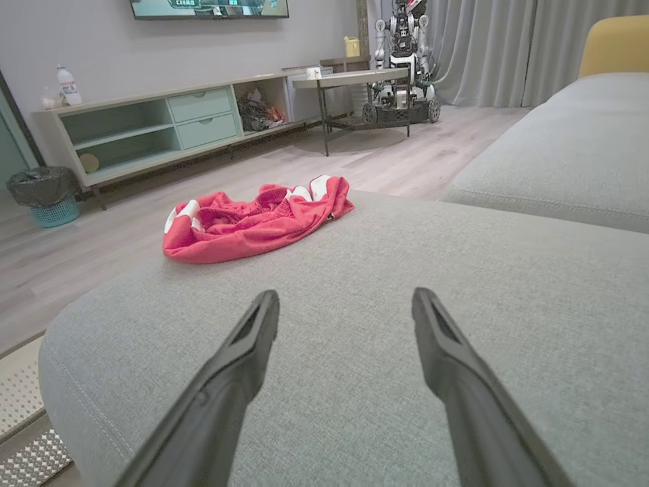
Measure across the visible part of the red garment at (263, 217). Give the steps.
Actual size ≈ 24.3 cm
Opposite edges: (163, 238), (348, 201)
Size in pixels = √((348 - 163)² + (238 - 201)²) = 189 px
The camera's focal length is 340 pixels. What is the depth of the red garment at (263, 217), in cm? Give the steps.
Distance = focal length × actual size / size in pixels = 340 × 24.3 / 189 = 43.7 cm
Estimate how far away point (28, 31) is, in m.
1.653
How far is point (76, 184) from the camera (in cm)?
172.1
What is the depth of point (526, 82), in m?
3.278
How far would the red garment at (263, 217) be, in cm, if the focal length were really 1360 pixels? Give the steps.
Distance = focal length × actual size / size in pixels = 1360 × 24.3 / 189 = 174.9 cm
